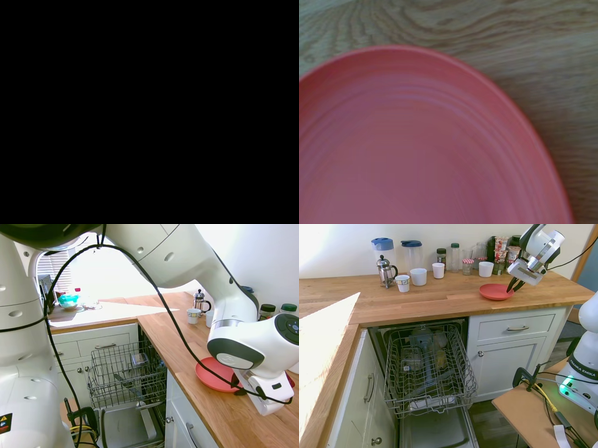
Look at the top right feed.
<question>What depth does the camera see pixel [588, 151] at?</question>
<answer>Maybe 15.4 cm.</answer>
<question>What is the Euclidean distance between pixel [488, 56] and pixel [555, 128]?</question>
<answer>roughly 5.0 cm</answer>
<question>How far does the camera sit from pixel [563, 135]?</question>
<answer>16.0 cm or so.</answer>
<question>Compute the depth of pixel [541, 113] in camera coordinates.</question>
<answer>I'd estimate 16.7 cm.</answer>
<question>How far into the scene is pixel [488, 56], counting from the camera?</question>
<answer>Pixel [488, 56] sits about 18.5 cm away.</answer>
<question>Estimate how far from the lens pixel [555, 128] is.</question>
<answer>It's roughly 16.2 cm from the lens.</answer>
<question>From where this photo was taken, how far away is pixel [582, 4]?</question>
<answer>I'd say 16.8 cm.</answer>
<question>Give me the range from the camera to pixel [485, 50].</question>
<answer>Looks like 18.7 cm.</answer>
